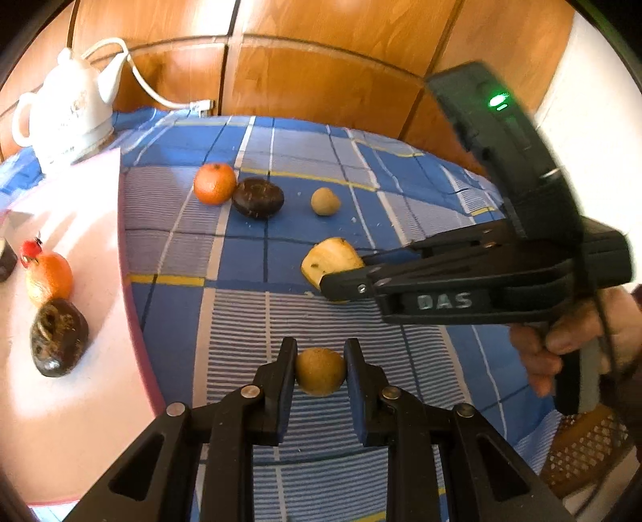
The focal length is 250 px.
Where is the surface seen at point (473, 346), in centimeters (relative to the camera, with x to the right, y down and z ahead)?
(13.2, 5.7, 17.6)

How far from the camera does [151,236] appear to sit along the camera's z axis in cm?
16.2

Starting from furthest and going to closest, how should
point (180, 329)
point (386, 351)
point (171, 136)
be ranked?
1. point (171, 136)
2. point (386, 351)
3. point (180, 329)

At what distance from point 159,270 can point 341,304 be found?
0.133m

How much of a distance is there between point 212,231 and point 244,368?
0.375 ft

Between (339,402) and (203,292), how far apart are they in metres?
0.109

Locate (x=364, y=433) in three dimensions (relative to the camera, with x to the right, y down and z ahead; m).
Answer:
(0.014, 0.049, 0.066)

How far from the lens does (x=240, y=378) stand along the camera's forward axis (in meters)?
0.122

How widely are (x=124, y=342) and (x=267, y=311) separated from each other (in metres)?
0.095

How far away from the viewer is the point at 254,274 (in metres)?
0.169

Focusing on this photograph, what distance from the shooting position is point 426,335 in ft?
0.568

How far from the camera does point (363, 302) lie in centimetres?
17.9

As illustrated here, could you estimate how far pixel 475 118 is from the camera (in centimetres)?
6.3

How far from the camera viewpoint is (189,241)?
17.0cm

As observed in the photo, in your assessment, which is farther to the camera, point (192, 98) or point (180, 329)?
point (192, 98)

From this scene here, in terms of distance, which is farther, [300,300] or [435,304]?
[300,300]

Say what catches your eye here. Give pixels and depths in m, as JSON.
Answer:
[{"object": "small brown round fruit", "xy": [319, 370], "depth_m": 0.100}]

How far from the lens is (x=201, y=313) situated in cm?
13.9
